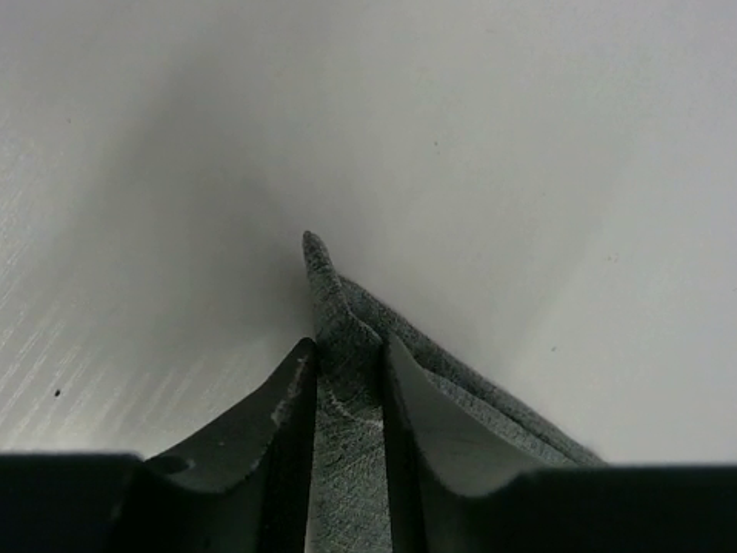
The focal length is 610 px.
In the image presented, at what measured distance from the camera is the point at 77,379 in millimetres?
137

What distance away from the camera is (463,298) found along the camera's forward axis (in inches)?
7.32

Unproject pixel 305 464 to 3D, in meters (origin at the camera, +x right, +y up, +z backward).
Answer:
(-0.012, -0.036, -0.117)

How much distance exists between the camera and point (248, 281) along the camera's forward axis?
0.498ft

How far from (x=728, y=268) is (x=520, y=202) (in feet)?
0.387

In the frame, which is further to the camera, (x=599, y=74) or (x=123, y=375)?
(x=599, y=74)

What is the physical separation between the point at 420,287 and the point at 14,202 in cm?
10.6

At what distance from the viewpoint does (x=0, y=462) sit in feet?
0.112

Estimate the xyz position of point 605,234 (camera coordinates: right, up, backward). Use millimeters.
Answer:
(82, 14, -210)

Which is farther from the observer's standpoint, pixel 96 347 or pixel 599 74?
pixel 599 74

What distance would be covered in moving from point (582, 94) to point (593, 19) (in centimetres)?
2.3

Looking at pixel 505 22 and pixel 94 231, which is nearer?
pixel 94 231

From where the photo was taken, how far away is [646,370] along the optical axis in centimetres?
23.7

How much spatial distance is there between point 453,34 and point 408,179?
0.136 ft

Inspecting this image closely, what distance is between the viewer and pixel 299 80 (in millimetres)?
147

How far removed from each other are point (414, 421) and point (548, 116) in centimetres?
12.9

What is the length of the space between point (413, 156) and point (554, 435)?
11.4 cm

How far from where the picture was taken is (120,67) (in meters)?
0.128

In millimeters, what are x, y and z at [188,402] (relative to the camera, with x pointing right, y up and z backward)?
(-45, -32, -151)

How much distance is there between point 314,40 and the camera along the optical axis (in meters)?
0.147

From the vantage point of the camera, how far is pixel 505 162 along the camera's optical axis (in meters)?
0.183

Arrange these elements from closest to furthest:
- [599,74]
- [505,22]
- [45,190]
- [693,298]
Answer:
[45,190] < [505,22] < [599,74] < [693,298]

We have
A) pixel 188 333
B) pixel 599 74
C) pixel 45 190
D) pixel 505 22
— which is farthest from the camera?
pixel 599 74
